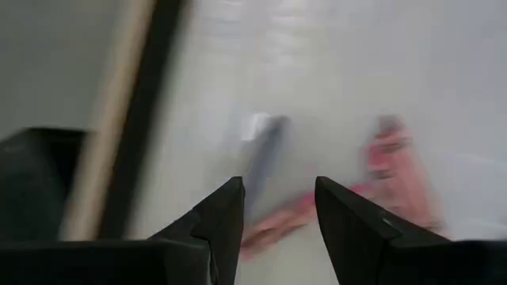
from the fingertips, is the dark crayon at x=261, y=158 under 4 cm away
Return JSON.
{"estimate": false}

